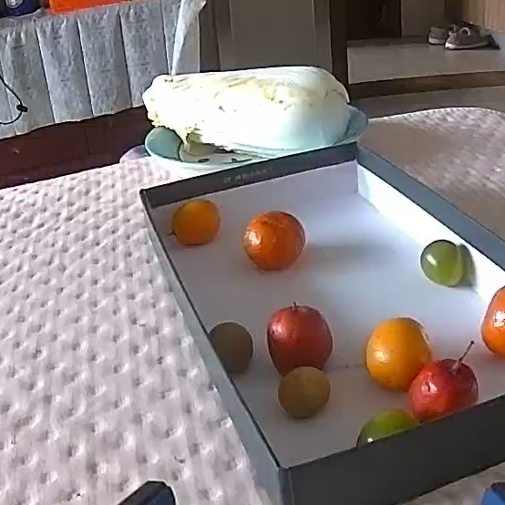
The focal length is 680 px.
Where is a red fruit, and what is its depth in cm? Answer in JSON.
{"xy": [297, 334], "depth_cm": 33.1}
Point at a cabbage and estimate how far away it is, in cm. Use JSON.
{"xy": [287, 108], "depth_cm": 54.7}
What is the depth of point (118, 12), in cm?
159.2
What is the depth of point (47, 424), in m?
0.329
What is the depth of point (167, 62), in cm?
172.0
